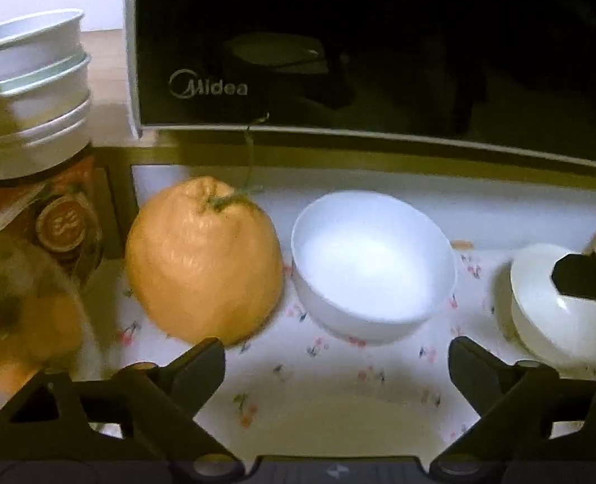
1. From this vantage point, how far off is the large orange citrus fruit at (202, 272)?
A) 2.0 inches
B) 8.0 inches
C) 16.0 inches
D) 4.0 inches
B
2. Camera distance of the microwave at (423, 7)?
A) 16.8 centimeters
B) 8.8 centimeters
A
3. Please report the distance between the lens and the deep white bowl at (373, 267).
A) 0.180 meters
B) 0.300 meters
B
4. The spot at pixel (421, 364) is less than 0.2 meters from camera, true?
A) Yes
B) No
B
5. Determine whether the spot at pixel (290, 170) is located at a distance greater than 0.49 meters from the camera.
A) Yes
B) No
B
